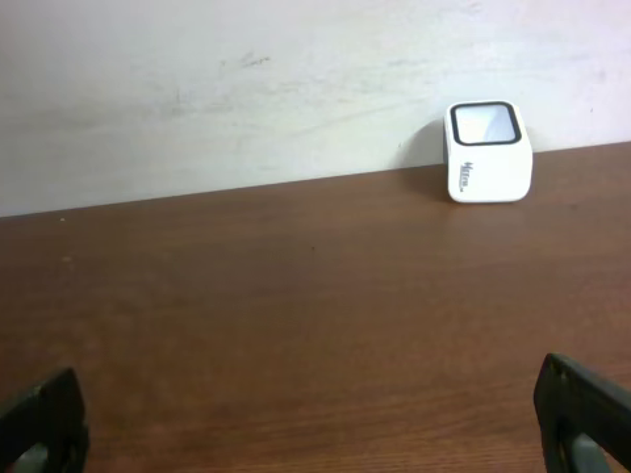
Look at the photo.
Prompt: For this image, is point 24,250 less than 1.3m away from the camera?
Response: Yes

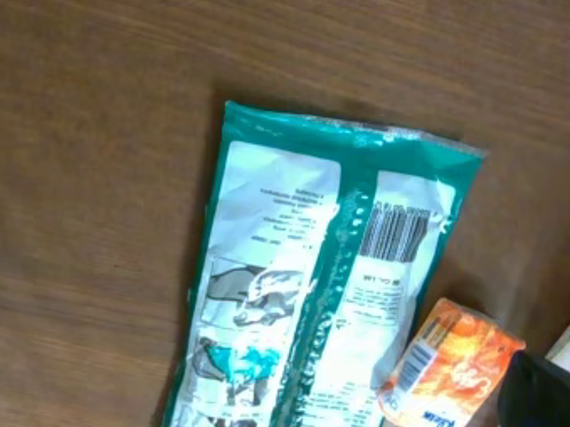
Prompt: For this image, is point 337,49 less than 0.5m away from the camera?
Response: Yes

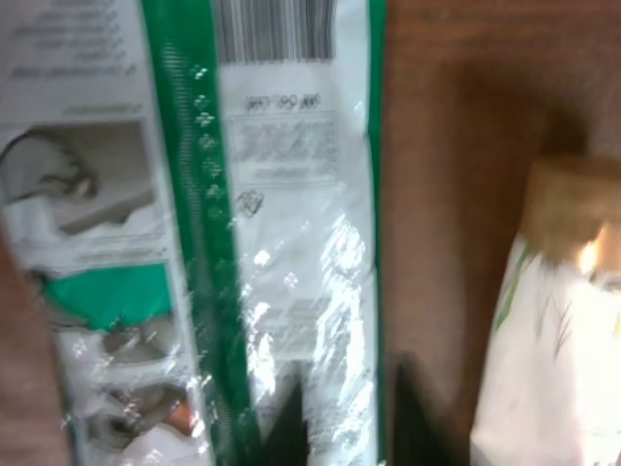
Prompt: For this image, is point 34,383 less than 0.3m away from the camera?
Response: Yes

